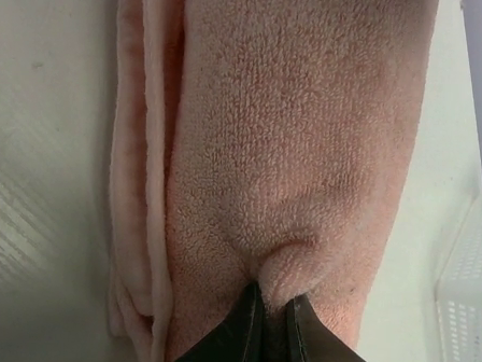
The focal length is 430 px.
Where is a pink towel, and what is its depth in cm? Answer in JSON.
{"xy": [261, 155], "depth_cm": 12.4}
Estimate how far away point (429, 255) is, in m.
0.508
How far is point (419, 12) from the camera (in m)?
0.128
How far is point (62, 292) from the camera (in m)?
0.143
